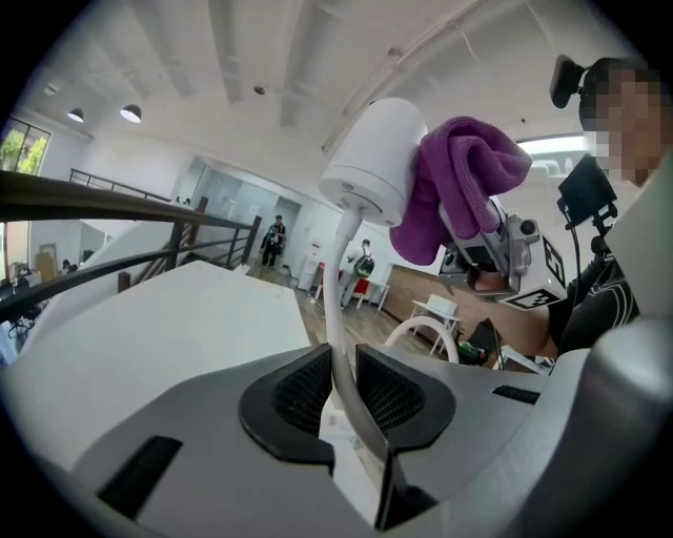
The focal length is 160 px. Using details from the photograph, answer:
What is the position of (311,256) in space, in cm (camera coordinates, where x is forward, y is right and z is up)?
(385.4, -75.1, 24.6)

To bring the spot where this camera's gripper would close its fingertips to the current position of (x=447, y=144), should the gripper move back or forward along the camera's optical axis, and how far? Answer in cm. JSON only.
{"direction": "back", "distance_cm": 3.3}

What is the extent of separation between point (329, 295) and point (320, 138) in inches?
182.24

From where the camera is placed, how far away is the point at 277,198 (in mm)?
5065

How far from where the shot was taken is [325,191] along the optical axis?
123mm

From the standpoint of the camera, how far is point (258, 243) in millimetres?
5123

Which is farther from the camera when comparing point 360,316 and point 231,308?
point 360,316

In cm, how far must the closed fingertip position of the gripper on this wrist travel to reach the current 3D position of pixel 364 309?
410.8

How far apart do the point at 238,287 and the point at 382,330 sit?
9.598ft

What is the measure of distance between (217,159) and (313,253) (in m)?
3.54

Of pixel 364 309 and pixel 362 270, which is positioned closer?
pixel 362 270

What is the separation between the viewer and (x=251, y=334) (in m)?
0.43

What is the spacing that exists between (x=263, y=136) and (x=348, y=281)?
4.22 metres

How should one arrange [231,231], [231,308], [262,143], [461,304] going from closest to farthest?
[231,308], [461,304], [262,143], [231,231]

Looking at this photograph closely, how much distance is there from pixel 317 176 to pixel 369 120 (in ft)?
14.20

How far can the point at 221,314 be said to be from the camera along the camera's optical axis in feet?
1.46

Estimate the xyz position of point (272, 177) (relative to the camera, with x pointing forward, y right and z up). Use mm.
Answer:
(3439, -1716, 2226)

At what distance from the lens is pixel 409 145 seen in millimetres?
98

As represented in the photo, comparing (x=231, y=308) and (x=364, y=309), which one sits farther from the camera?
(x=364, y=309)

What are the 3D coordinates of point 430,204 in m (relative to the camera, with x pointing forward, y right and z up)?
(0.125, 0.078, 0.056)

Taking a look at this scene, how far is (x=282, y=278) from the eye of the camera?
13.275 feet

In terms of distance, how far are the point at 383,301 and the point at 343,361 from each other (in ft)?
15.30

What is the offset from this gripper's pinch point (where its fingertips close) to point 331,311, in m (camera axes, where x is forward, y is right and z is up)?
(0.007, -0.016, 0.020)

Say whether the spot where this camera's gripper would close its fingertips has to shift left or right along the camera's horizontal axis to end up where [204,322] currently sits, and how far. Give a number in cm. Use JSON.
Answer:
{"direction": "left", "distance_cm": 41.7}

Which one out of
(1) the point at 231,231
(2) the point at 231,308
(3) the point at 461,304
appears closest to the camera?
(2) the point at 231,308

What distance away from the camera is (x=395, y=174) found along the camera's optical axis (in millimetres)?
98

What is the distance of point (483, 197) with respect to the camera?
0.08m
